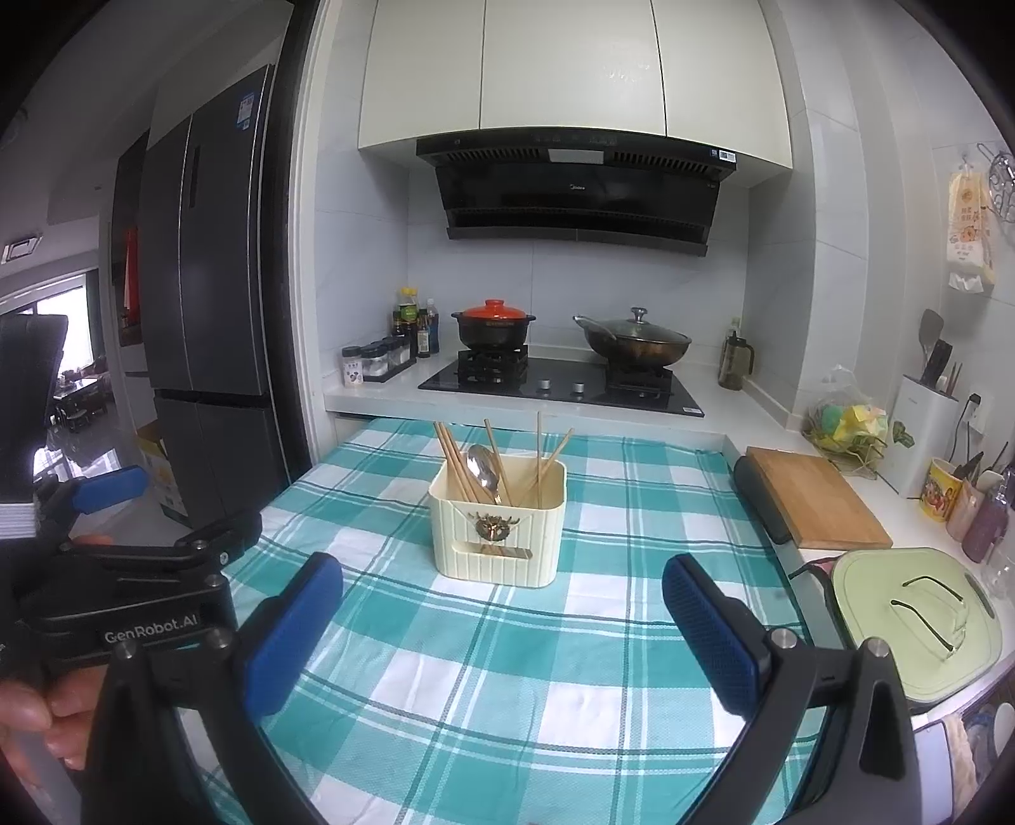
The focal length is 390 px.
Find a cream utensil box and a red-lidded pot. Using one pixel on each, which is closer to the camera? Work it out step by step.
Cream utensil box: pixel (526, 534), depth: about 44.4 cm
Red-lidded pot: pixel (491, 325), depth: about 107.5 cm
Compare the depths: 44.4 < 107.5
Closer: cream utensil box
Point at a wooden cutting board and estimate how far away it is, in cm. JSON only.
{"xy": [823, 511], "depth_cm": 46.6}
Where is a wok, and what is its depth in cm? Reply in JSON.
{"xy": [632, 342], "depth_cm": 95.0}
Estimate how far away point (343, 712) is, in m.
0.296
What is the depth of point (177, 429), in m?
1.186
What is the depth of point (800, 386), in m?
0.785
